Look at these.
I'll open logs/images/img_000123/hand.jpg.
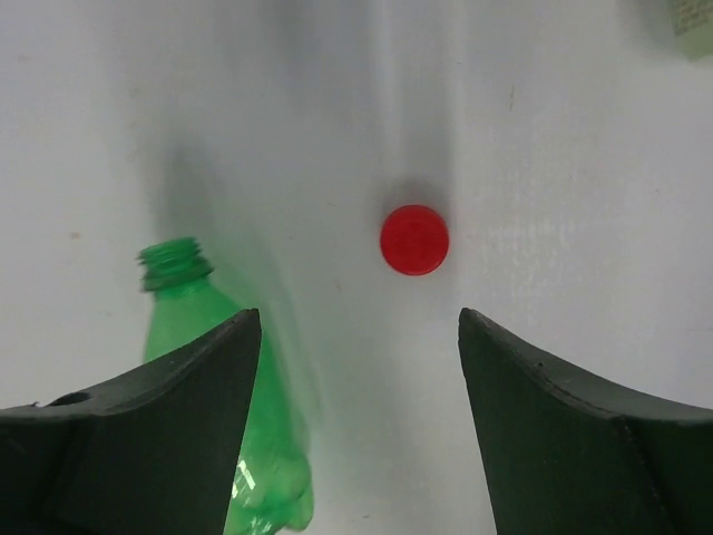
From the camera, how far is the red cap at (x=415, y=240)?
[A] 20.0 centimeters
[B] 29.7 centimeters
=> [A] 20.0 centimeters
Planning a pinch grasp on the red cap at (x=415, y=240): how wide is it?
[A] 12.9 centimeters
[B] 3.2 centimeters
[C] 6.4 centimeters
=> [B] 3.2 centimeters
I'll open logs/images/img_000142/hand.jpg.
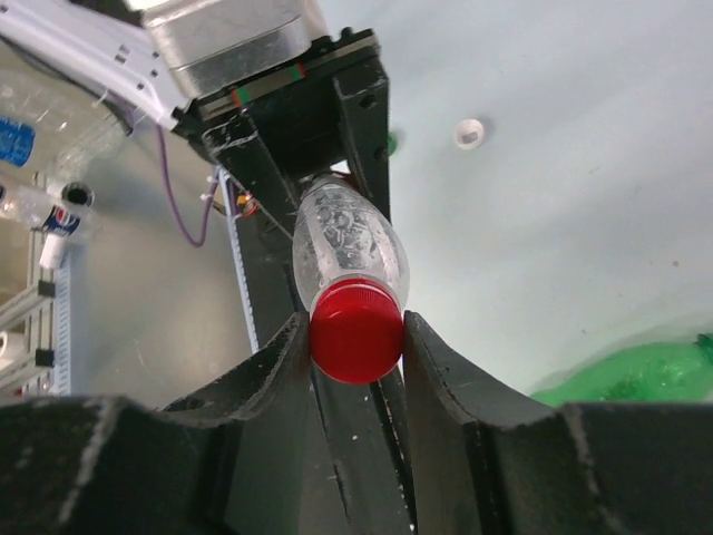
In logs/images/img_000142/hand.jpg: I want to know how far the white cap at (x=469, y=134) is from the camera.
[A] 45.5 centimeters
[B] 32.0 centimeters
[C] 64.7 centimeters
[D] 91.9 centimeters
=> [A] 45.5 centimeters
